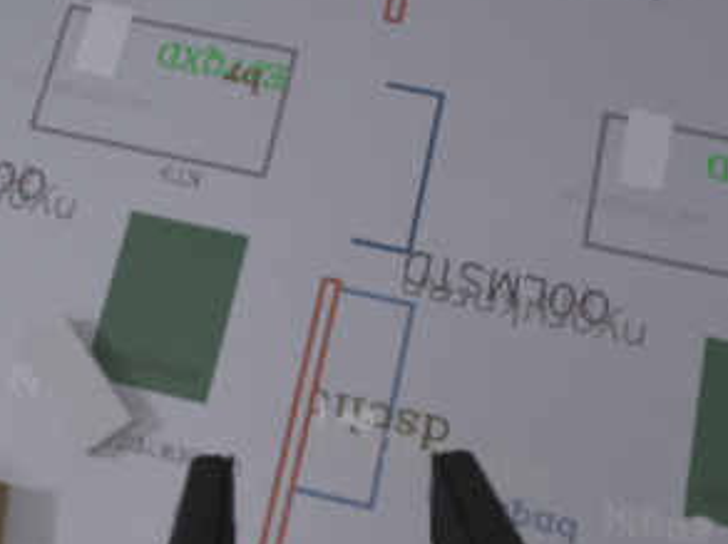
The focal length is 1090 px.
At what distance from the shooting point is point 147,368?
1.639 ft

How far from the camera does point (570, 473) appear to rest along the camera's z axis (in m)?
0.50

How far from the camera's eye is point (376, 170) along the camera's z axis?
0.53m

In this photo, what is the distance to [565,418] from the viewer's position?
504mm

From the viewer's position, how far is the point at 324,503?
0.49 meters

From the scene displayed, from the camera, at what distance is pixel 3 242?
51.3 cm

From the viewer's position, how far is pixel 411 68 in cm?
55.0

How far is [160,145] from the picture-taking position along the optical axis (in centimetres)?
53.1
